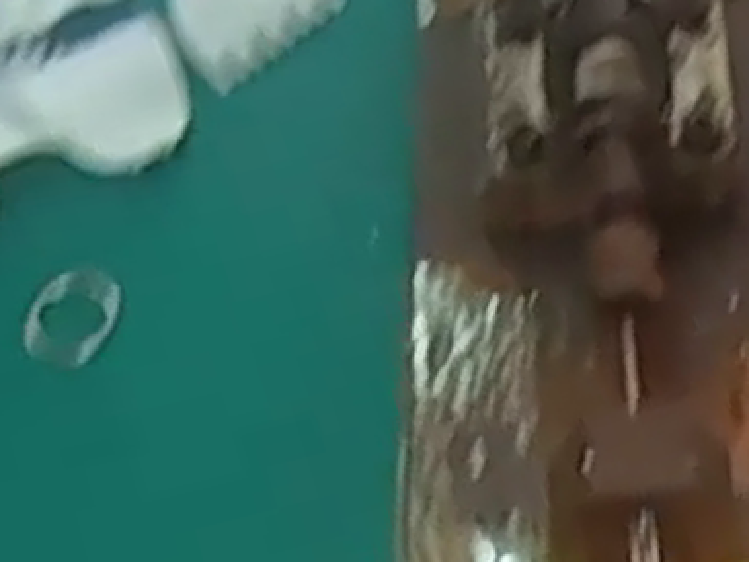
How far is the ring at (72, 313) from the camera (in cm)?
36.0
